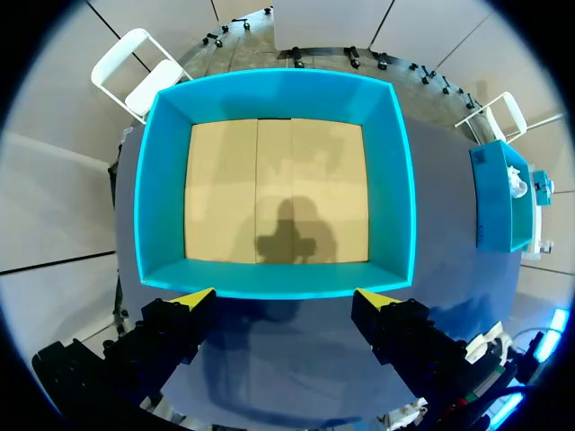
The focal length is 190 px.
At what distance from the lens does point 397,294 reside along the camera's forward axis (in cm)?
34.3

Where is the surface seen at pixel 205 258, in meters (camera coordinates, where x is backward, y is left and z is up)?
(-0.336, 0.155, -0.073)

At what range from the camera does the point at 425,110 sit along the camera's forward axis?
3.650 feet

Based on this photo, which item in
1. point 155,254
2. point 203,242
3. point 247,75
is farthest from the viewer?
point 203,242

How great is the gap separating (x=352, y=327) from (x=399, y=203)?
27.6 cm

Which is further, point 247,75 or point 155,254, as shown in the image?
point 155,254

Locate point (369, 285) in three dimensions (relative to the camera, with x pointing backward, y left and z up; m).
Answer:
(-0.212, -0.104, -0.082)

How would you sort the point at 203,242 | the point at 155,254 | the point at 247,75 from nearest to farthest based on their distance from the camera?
the point at 247,75
the point at 155,254
the point at 203,242

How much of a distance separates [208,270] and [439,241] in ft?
1.630

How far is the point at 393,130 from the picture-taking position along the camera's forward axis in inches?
8.76

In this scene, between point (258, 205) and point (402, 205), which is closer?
point (402, 205)

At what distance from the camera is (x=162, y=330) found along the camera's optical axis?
5.3cm

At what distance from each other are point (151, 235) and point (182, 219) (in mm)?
105

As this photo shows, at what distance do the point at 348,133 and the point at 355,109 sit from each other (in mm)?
59

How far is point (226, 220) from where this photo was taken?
0.337 metres

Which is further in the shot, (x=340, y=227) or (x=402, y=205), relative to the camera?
(x=340, y=227)

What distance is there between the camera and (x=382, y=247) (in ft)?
0.937

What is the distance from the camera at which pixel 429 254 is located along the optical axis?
1.130 feet

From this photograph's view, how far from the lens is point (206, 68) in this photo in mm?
1097

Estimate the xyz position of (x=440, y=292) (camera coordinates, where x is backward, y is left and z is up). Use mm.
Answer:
(-345, -402, -188)

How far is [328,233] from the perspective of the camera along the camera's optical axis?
33.7cm

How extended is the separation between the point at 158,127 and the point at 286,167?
0.237m

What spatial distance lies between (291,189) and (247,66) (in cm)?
140.6
